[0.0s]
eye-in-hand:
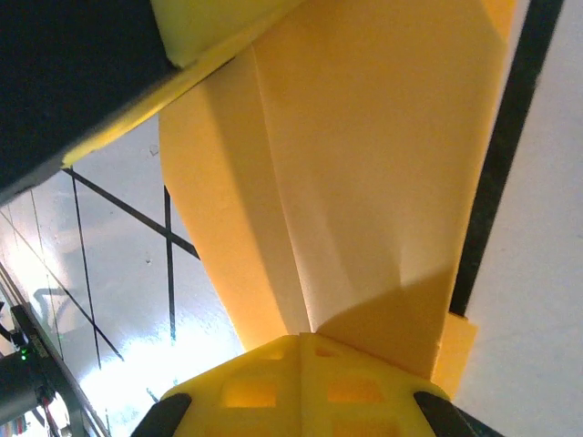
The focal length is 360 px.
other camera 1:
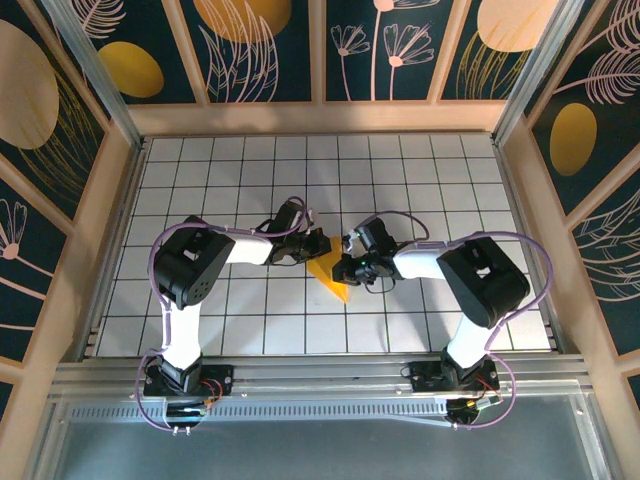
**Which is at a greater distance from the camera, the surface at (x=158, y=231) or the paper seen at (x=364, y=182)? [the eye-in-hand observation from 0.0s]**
the surface at (x=158, y=231)

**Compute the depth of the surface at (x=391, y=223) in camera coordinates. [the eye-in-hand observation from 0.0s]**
0.067 m

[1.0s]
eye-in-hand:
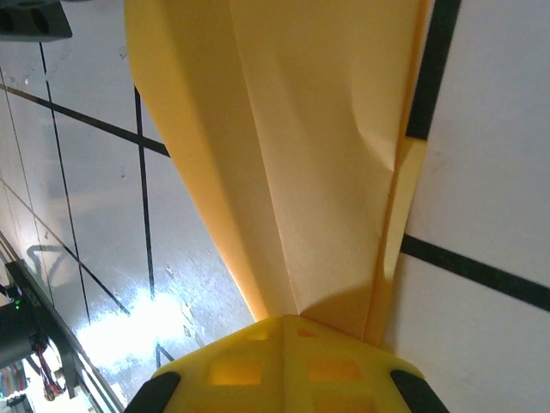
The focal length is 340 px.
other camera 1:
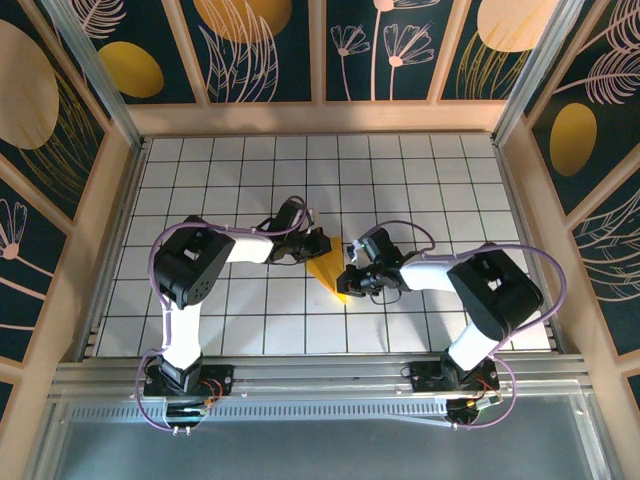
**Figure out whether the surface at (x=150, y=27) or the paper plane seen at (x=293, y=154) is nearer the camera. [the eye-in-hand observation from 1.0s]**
the paper plane seen at (x=293, y=154)

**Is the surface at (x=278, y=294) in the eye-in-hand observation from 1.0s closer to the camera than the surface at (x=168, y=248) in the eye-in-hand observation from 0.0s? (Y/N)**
Y

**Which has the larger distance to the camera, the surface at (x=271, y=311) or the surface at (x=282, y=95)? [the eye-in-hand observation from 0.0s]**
the surface at (x=271, y=311)

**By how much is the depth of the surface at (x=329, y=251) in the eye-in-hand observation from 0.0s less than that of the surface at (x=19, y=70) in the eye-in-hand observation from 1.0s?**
0.133 m

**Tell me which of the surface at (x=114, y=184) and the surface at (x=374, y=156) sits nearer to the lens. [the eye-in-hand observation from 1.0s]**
the surface at (x=374, y=156)

